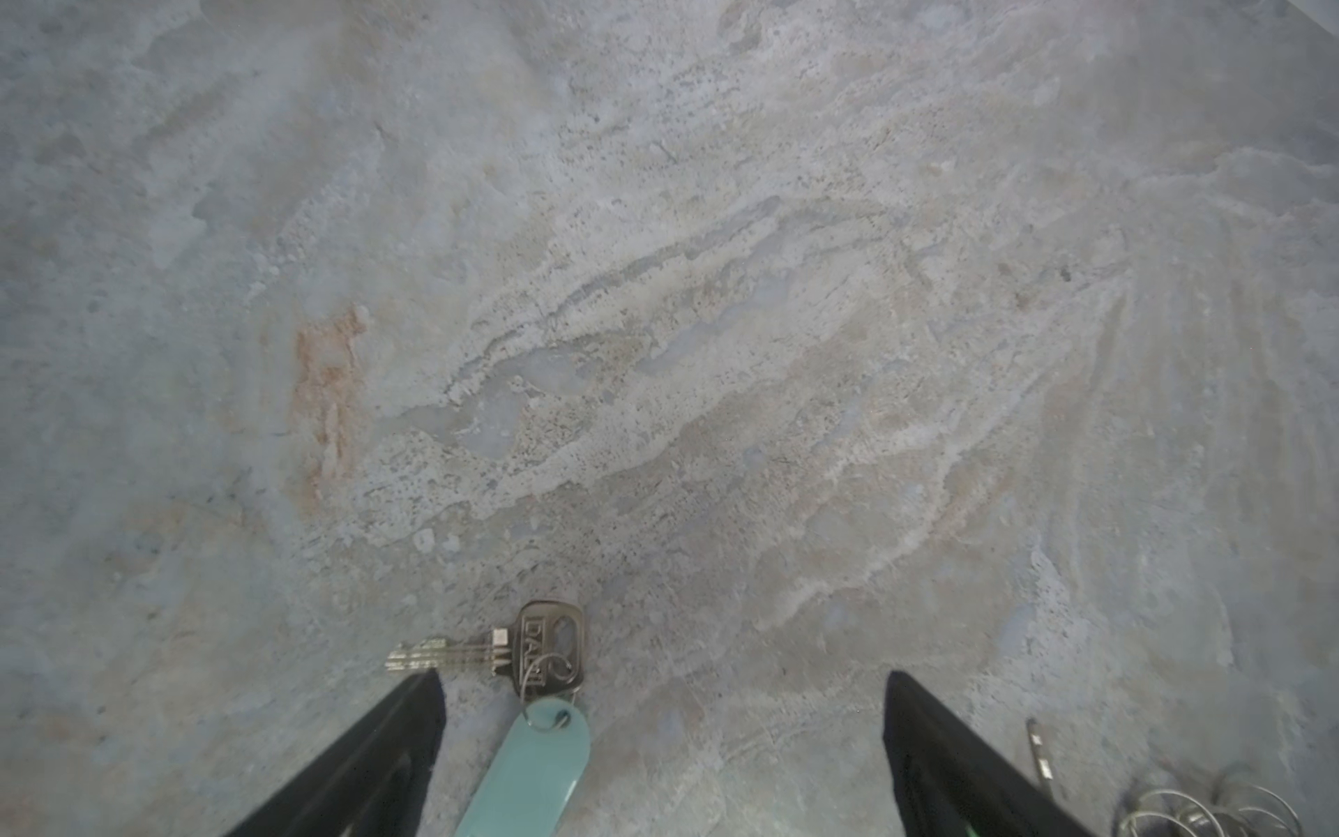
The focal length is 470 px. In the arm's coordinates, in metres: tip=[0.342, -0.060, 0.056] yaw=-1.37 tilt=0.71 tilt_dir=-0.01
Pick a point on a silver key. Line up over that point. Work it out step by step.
Silver key: pixel (549, 644)
Going straight down, the gripper lands at: (634, 644)
Offset right in the image ≈ -0.023 m
Offset up in the image ≈ 0.001 m
Image right, in the arm's axes = (cos(yaw), sin(yaw)) = (cos(-1.37), sin(-1.37)) = (0.199, -0.980)
Image up, in the arm's axes = (-sin(yaw), cos(yaw)) = (0.980, 0.199)
Move = offset right * image right + offset up * image up = -0.023 * (0.199, -0.980) + 0.001 * (0.980, 0.199) = (-0.004, 0.023) m
Goal = tip + move = (0.342, -0.060) + (-0.004, 0.023) = (0.338, -0.037) m
Distance to move = sqrt((-0.004)^2 + 0.023^2) = 0.023 m
Already lined up (within 0.02 m)? 0.023 >= 0.02, so no
